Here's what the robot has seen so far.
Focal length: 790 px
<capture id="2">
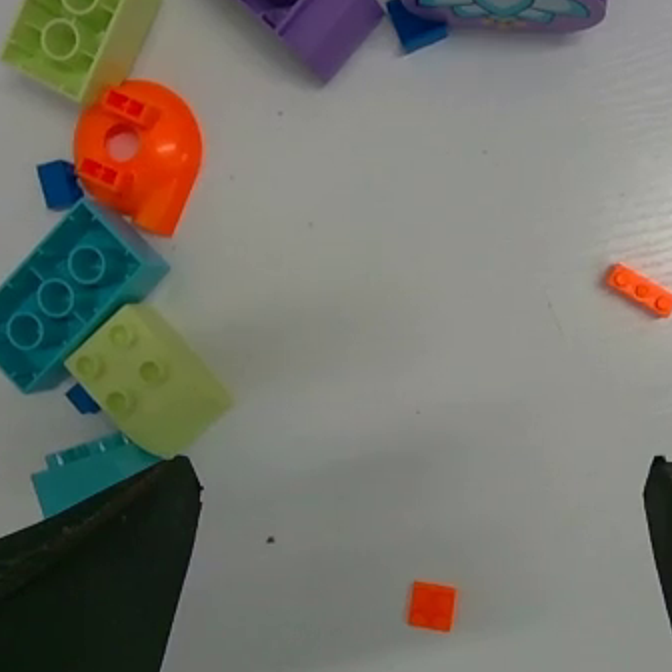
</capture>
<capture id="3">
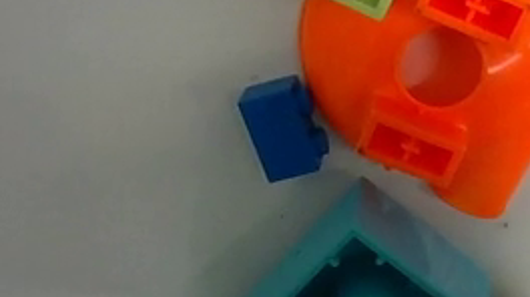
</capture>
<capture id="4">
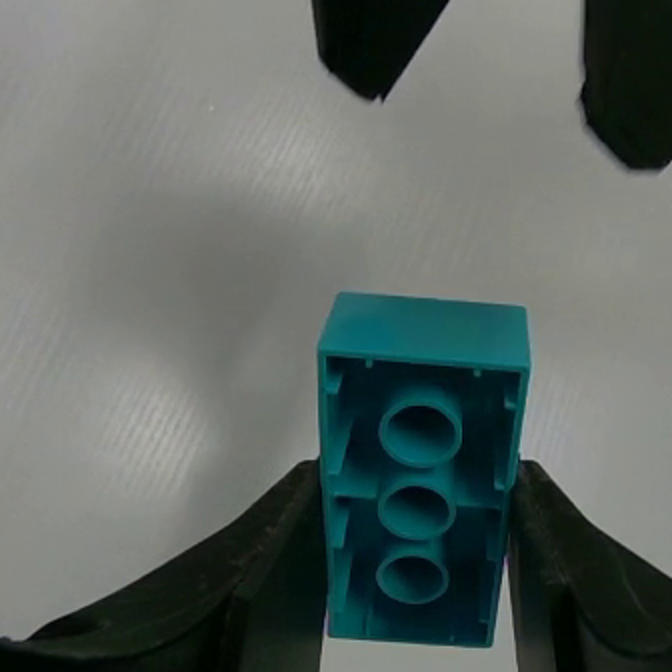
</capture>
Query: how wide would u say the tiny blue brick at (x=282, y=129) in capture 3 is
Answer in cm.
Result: 1.1 cm
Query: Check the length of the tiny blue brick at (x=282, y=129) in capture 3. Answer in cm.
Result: 1.7 cm
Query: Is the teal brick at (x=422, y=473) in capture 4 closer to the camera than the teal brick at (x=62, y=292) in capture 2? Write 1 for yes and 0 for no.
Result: 1
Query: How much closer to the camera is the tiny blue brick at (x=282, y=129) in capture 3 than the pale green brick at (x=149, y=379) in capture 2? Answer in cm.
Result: 12.9 cm
